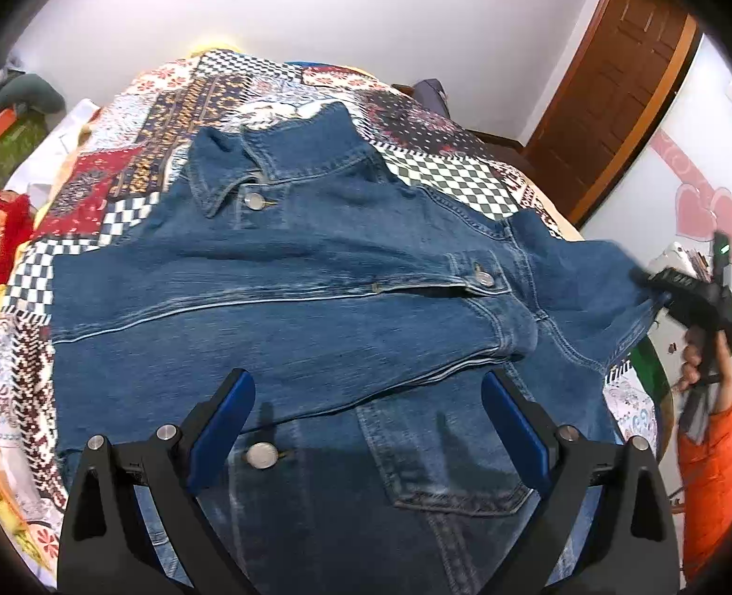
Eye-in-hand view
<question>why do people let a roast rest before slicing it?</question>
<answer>resting helps the meat hold on to its juices so it stays moist when you cut it.</answer>
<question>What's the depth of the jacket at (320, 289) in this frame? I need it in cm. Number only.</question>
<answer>22</answer>
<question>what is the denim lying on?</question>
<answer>it's lying on a patterned cloth with black and white checks and other prints.</answer>
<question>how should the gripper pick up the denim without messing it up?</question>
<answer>pinch an edge and lift slowly</answer>
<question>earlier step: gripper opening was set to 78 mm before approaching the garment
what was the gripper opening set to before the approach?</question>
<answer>it was set to 78 mm.</answer>
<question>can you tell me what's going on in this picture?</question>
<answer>a blue denim garment with metal buttons is spread out on a patterned cloth, with a dark gripper in front and someone in an orange sleeve holding another dark gripper at the right.</answer>
